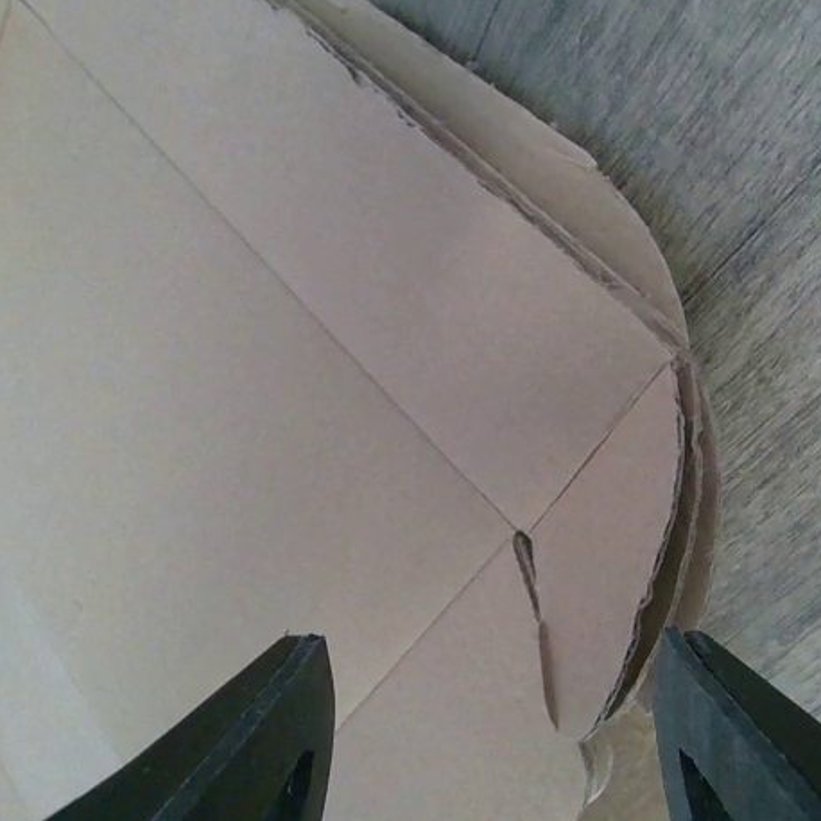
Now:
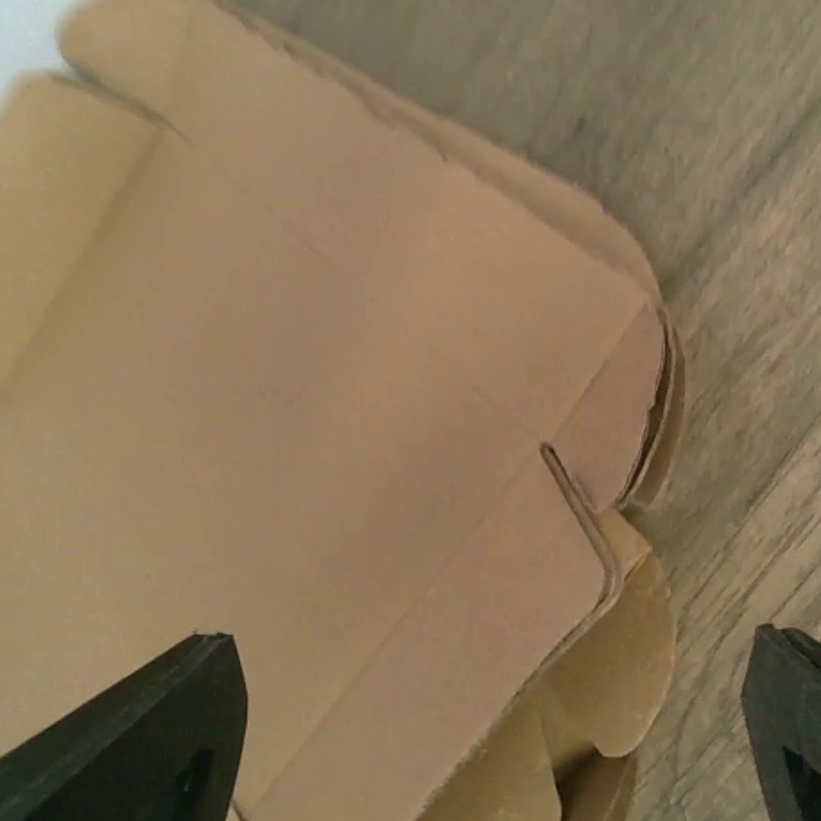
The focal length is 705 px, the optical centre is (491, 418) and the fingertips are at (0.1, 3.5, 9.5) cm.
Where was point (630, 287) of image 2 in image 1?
[648, 339]
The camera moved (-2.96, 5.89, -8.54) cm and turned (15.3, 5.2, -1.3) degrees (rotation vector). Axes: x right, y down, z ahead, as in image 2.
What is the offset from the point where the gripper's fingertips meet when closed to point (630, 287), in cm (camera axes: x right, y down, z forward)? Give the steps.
Match in image 1: (648, 339)
Lens distortion: small
With the camera's turn undone = (648, 339) rotated by (-15.3, -5.2, 1.3) degrees = (582, 531)
Shift in y = 531 − 287 = 244 px
Pixels from centre = 531 − 418 = 113 px
Depth = (focal length × move down − pixels from centre × move ahead) / shift = (705 × 5.89 − 113 × (-8.54)) / 244 = (4152.45 − (-965.02)) / 244 = 5117.47 / 244 = 21.0 cm
Right of the camera = (x − centre x) × depth / focal length = (630 − 491) × 21.0 / 705 = 4.1 cm
Down from the camera = (y − centre y) × depth / focal length = (287 − 418) × 21.0 / 705 = -3.9 cm
From the fingertips = (right, down, depth) − fingertips = (4.1, -3.9, 21.0) − (0.1, 3.5, 9.5) = (4.0, -7.4, 11.5) cm
If I closed now, would that point be between the fingertips? no
